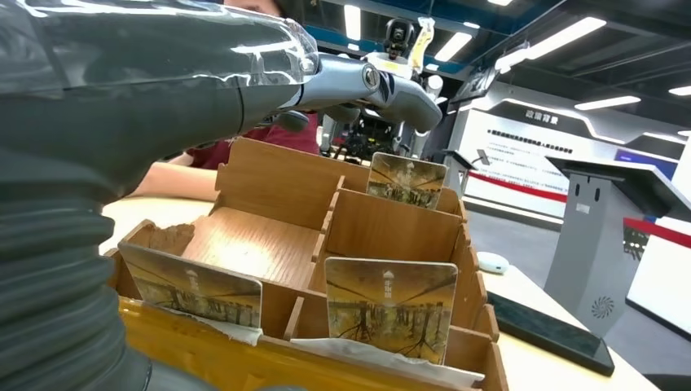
Depth of pixel (280, 309) from the viewer (metres)? Use a full sentence.
The picture puts pixel (280, 309) at a depth of 0.172 m.
Determine whether pixel (138, 343) is located at a distance greater than 0.22 m from the camera. (Y/N)
N
Distance of pixel (213, 363) from the lens (metres)? Use a full sentence.
From the viewpoint of this photo, pixel (213, 363) is 0.149 m away.
What distance is pixel (420, 375) from the camera at (metres)? Use a full sentence.
In this image, the depth of pixel (420, 375) is roughly 0.152 m.
camera to pixel (217, 356) distance pls
Use metres. Use a full sentence.
Pixel (217, 356) has a depth from the camera of 0.148 m.
What distance separates pixel (350, 337) from the camera (metres)? Use a full sentence.
The scene depth at pixel (350, 337) is 0.160 m.
Estimate how far pixel (420, 375) lies from pixel (213, 363) in the physical scene. Use metres. Use a full sentence.
Measured in 3D, the distance from pixel (213, 363) to pixel (420, 375) is 0.089 m.
What distance is there between pixel (280, 309) and pixel (314, 230) (metres)? Use a full sentence.
The estimated distance from pixel (314, 230) to pixel (280, 309) is 0.116 m.
